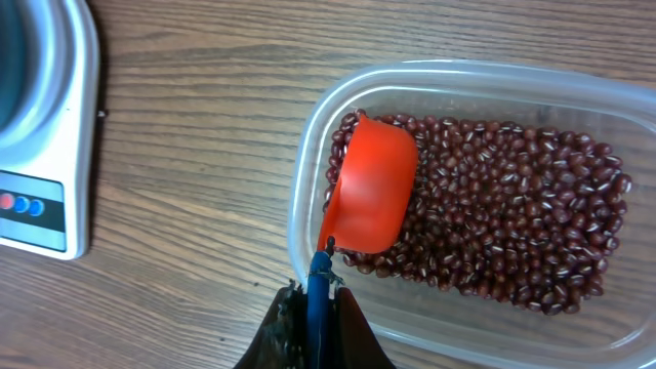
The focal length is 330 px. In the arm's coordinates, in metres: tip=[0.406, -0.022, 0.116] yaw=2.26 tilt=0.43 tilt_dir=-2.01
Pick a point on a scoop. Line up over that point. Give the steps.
Scoop: pixel (370, 198)
Spot straight below the gripper: (324, 305)
Offset right in the image ~ 0.009 m
Offset up in the image ~ 0.026 m
Image right, in the arm's axes = (cos(yaw), sin(yaw)) = (cos(2.26), sin(2.26)) = (-0.636, 0.772)
Image up, in the arm's axes = (-sin(yaw), cos(yaw)) = (-0.772, -0.636)
Move = offset right * image right + offset up * image up = 0.009 * (-0.636, 0.772) + 0.026 * (-0.772, -0.636) = (-0.026, -0.010) m
Target = tip + move = (0.406, -0.022) + (-0.026, -0.010) = (0.380, -0.032) m
Distance to move = sqrt((-0.026)**2 + (-0.010)**2) = 0.028 m
Lined up before moving (within 0.02 m)? 0.028 >= 0.02, so no
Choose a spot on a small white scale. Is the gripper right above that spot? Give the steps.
Small white scale: pixel (46, 126)
Spot straight below the gripper: (324, 305)
Offset right in the image ~ -0.225 m
Offset up in the image ~ 0.069 m
Image right, in the arm's axes = (cos(yaw), sin(yaw)) = (cos(2.26), sin(2.26)) = (-0.636, 0.772)
Image up, in the arm's axes = (-sin(yaw), cos(yaw)) = (-0.772, -0.636)
Move = offset right * image right + offset up * image up = -0.225 * (-0.636, 0.772) + 0.069 * (-0.772, -0.636) = (0.090, -0.218) m
Target = tip + move = (0.406, -0.022) + (0.090, -0.218) = (0.496, -0.240) m
Distance to move = sqrt(0.090**2 + (-0.218)**2) = 0.236 m
Lined up (within 0.02 m)? 0.236 >= 0.02, so no
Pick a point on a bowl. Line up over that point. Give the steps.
Bowl: pixel (469, 328)
Spot straight below the gripper: (324, 305)
Offset right in the image ~ 0.067 m
Offset up in the image ~ -0.059 m
Image right, in the arm's axes = (cos(yaw), sin(yaw)) = (cos(2.26), sin(2.26)) = (-0.636, 0.772)
Image up, in the arm's axes = (-sin(yaw), cos(yaw)) = (-0.772, -0.636)
Move = offset right * image right + offset up * image up = 0.067 * (-0.636, 0.772) + (-0.059) * (-0.772, -0.636) = (0.003, 0.089) m
Target = tip + move = (0.406, -0.022) + (0.003, 0.089) = (0.409, 0.067) m
Distance to move = sqrt(0.003**2 + 0.089**2) = 0.089 m
Lined up before moving (within 0.02 m)? 0.089 >= 0.02, so no
